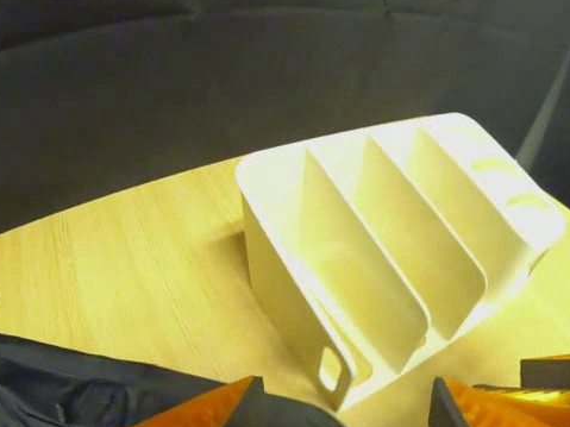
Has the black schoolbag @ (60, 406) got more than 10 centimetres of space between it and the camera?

Yes

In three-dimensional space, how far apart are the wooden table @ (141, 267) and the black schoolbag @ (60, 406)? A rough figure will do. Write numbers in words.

Twenty-four centimetres

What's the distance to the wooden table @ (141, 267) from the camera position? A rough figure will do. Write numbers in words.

Forty-nine centimetres

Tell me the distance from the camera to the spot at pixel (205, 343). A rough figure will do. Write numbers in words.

Forty-one centimetres

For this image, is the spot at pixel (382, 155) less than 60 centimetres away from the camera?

Yes

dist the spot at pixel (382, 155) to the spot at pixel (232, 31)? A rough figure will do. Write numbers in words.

Twenty-nine centimetres

